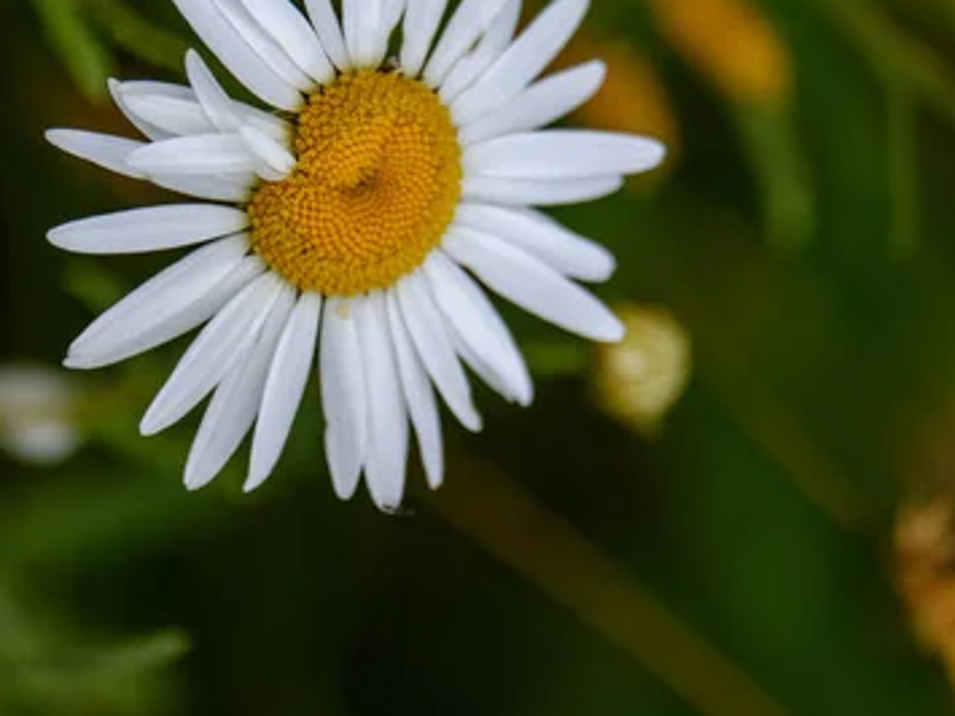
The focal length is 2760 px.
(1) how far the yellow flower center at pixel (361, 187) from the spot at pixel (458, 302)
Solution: roughly 1.2 centimeters
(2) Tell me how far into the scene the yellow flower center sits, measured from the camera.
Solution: roughly 19.9 centimeters
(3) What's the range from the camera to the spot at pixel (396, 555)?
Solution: roughly 33.0 centimeters
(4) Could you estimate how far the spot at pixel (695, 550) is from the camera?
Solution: roughly 33.7 centimeters
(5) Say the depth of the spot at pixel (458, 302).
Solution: roughly 20.3 centimeters
